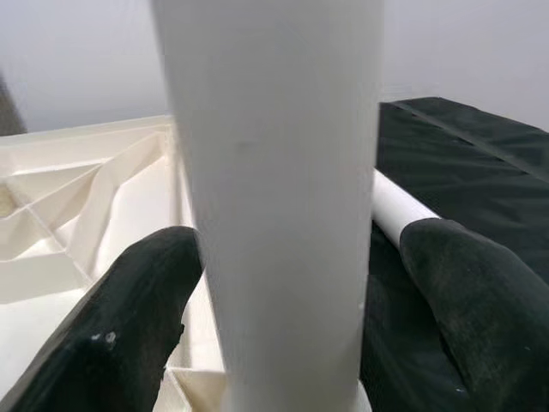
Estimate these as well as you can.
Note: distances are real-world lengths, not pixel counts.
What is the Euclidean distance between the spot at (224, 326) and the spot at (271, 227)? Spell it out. Three centimetres
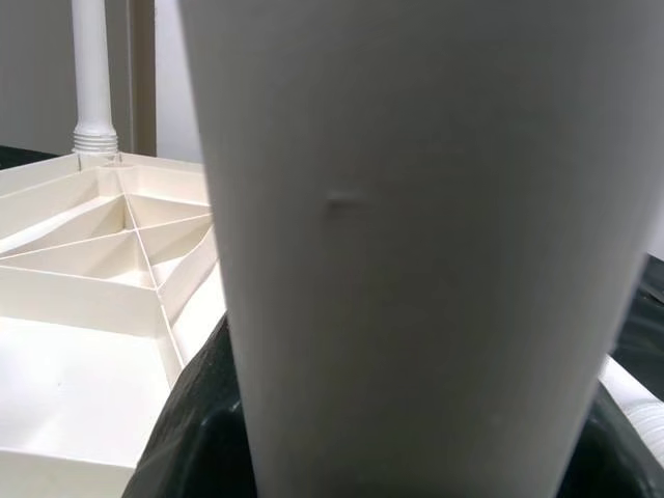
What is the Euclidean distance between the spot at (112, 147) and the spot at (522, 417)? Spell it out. Fifty-six centimetres
